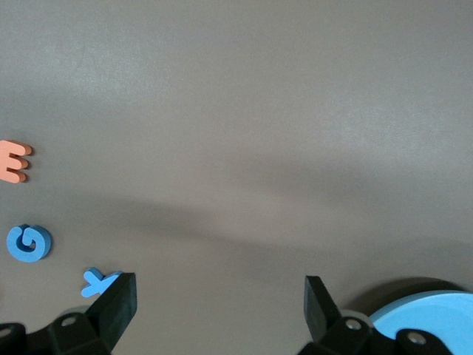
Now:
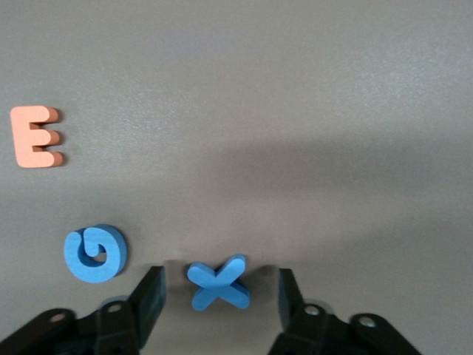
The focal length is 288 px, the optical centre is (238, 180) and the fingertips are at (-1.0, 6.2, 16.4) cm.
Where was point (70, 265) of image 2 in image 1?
[9, 246]
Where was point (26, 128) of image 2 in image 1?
[7, 155]
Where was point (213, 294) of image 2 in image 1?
[96, 290]
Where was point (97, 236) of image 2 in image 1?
[32, 234]
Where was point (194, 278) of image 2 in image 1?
[87, 278]
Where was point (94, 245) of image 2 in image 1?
[29, 239]
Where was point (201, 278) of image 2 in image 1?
[92, 279]
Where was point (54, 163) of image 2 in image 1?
[18, 181]
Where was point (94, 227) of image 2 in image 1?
[33, 228]
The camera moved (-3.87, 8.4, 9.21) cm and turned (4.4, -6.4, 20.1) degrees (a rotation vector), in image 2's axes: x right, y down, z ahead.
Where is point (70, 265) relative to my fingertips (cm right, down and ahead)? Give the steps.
Match in image 1: (9, 246)
Lens distortion: small
Without the rotation = (9, 246) rotated by (-4.4, 6.4, -20.1) degrees = (89, 330)
Parallax in y = 330 − 265 = 65 px
Pixels from centre = 330 − 180 = 150 px
Depth = (focal length × move down − pixels from centre × move ahead) / parallax = (288 × 8.4 − 150 × 9.21) / 65 = (2419.2 − 1381.5) / 65 = 1037.7 / 65 = 16.0 cm
Right of the camera ≈ -9.5 cm
Down from the camera ≈ 4.8 cm
From the fingertips = (right, down, depth) − fingertips = (-9.5, 4.8, 16.0) − (-1.0, 6.2, 16.4) = (-8.5, -1.4, -0.4) cm
Would closing now pinch that exact spot? no
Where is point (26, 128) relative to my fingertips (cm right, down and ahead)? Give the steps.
Match in image 1: (7, 155)
Lens distortion: small
Without the rotation = (7, 155) rotated by (-4.4, 6.4, -20.1) degrees = (63, 248)
Parallax in y = 248 − 128 = 120 px
Pixels from centre = 248 − 180 = 68 px
Depth = (focal length × move down − pixels from centre × move ahead) / parallax = (288 × 8.4 − 68 × 9.21) / 120 = (2419.2 − 626.28) / 120 = 1792.92 / 120 = 14.9 cm
Right of the camera = (x − centre x) × depth / focal length = (26 − 238) × 14.9 / 288 = -11.0 cm
Down from the camera = (y − centre y) × depth / focal length = (128 − 180) × 14.9 / 288 = -2.7 cm
From the fingertips = (right, down, depth) − fingertips = (-11.0, -2.7, 14.9) − (-1.0, 6.2, 16.4) = (-10.0, -8.9, -1.5) cm
Would closing now pinch that exact spot? no
